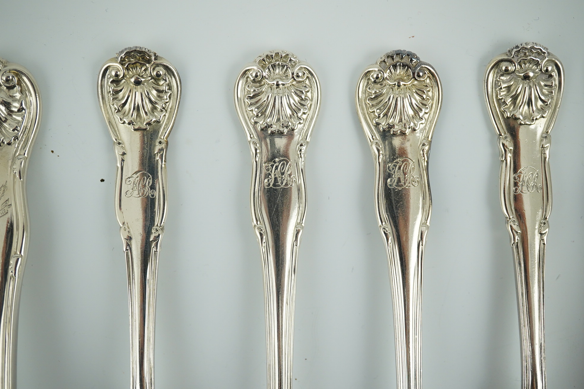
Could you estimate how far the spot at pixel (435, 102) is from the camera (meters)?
around 0.137m
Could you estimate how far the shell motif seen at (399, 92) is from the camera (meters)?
around 0.136m
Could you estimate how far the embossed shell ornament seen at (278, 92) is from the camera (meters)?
around 0.135m
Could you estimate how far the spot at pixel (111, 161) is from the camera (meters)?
around 0.136m
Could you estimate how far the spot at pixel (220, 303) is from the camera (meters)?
around 0.139m
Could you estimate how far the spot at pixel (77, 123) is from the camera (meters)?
around 0.136m
